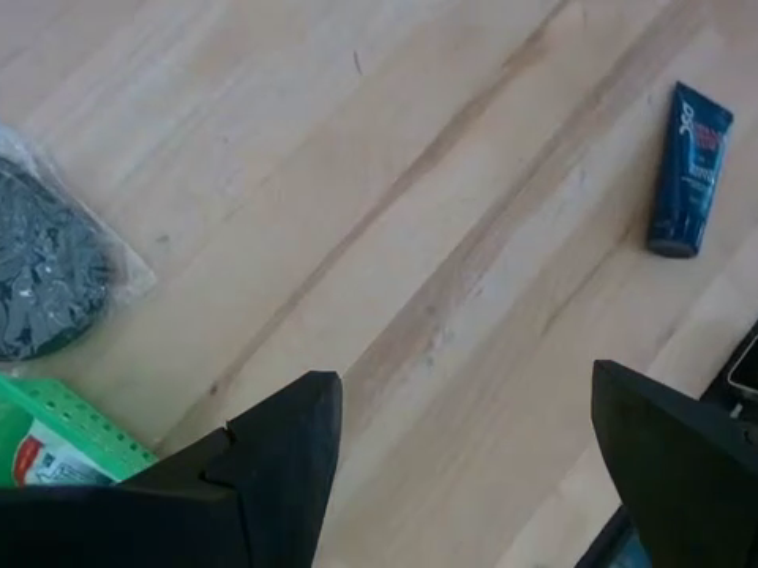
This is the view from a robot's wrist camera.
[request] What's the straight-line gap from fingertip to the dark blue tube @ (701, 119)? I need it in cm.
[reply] 27.9 centimetres
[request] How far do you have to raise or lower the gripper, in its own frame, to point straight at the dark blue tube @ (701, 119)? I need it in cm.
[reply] Up by 4.8 centimetres
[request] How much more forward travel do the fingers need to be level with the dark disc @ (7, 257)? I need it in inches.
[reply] 4.5 inches
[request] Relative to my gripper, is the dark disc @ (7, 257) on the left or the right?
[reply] Left
